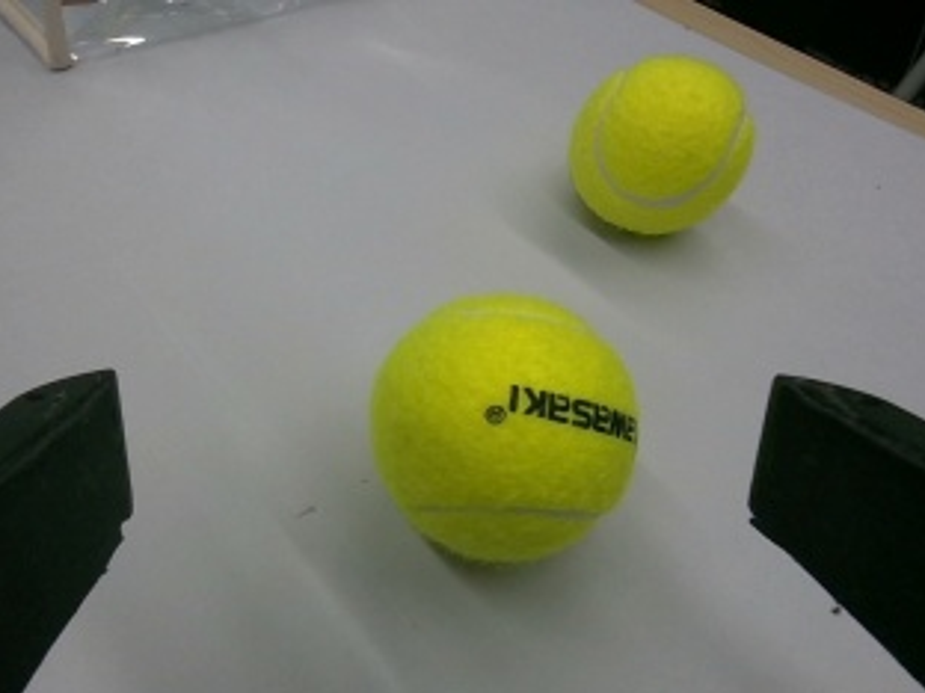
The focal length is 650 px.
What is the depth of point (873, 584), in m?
0.073
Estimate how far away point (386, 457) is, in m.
0.154
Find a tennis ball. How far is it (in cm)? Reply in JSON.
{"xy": [505, 407], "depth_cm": 13.6}
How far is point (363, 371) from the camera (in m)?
0.215
